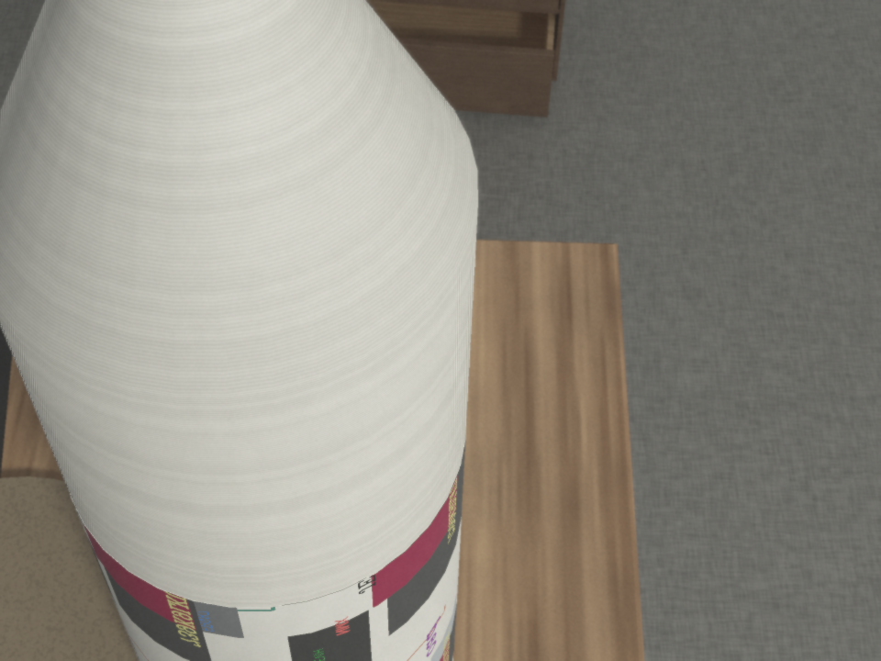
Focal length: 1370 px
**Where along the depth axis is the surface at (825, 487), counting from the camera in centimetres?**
155.7 cm.

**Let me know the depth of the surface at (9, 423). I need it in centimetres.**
48.2 cm.

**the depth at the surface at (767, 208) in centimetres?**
180.4 cm.

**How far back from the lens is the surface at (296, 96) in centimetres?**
19.8 cm.

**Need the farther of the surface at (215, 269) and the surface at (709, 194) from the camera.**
The surface at (709, 194).

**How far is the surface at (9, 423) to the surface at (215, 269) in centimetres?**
30.5 cm.

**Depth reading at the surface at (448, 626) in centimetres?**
35.3 cm.

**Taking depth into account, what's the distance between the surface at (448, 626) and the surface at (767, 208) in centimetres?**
153.1 cm.

